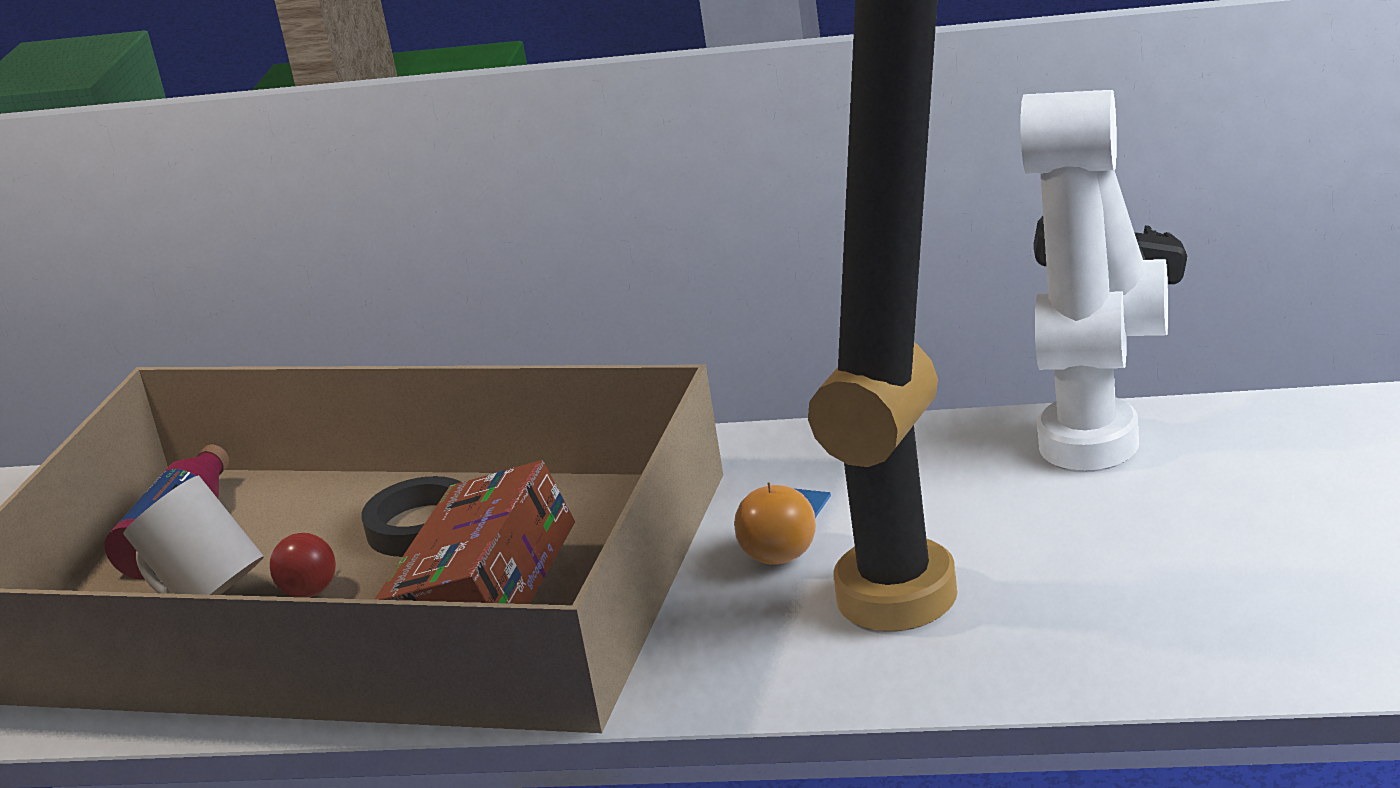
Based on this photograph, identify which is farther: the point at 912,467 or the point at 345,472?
the point at 345,472

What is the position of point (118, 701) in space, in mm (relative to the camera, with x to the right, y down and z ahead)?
(-499, 264, 1873)

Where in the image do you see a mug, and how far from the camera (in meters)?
(191, 543), 1.936 meters

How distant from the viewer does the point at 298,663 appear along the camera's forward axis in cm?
179.7

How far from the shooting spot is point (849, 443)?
1.75 m

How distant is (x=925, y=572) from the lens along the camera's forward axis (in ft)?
5.99

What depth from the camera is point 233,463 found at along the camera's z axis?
7.300ft

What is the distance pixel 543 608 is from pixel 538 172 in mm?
829

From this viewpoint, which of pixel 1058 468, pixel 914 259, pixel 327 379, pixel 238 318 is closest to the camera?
pixel 914 259

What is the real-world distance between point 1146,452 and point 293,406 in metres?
0.83

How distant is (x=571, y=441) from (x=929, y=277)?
52.3cm

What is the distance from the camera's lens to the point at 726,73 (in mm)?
2334

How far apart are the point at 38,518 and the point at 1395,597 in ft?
3.96

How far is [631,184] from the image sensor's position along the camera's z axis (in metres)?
2.41

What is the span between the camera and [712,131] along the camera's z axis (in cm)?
236.9

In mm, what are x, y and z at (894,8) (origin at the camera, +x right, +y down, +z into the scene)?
(139, -275, 1554)

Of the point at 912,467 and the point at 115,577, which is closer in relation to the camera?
the point at 912,467

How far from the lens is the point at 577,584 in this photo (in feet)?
6.38
